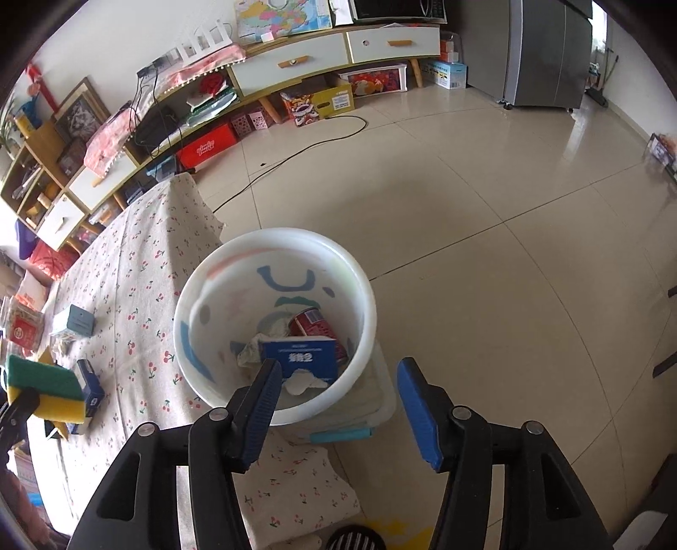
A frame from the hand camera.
| distant one of the tablecloth at pixel (140, 262), point (247, 424) | tablecloth at pixel (140, 262) |
| lens-to-trash bucket at pixel (360, 292) distance (cm) | 22.6 |
| point (289, 334) distance to camera (cm) | 35.9 |
| 3D distance between the red can at pixel (315, 326) and the teal handle at pixel (343, 434) (cm) | 15.4 |
| lens-to-red can at pixel (315, 326) distance (cm) | 34.2 |
